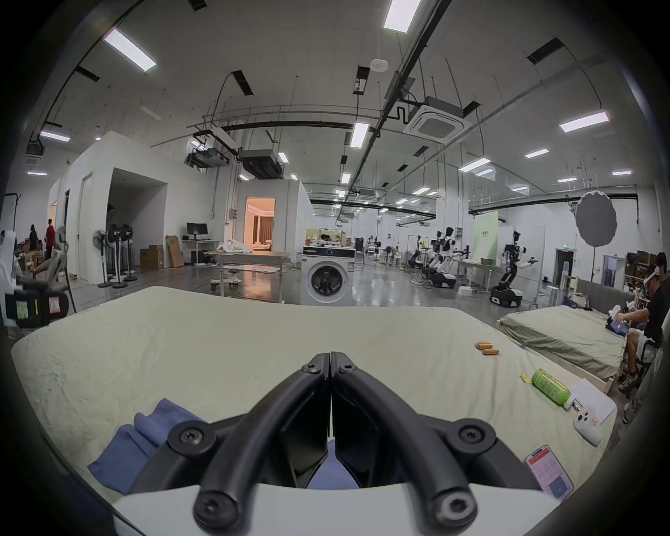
Operator: Can you see whether pixel (x=390, y=230) or pixel (x=194, y=240) is farther from the camera?
Robot: pixel (x=390, y=230)
Operator: Which one is more in the foreground, pixel (x=358, y=122) or pixel (x=269, y=183)?
Robot: pixel (x=358, y=122)
Operator: Distance from pixel (x=390, y=230) to pixel (x=269, y=183)? Report lengths in metres. Digits only.
Robot: 5.3
Operator: Is pixel (x=499, y=187) at less than 5 metres from the camera? Answer yes or no.
Robot: No
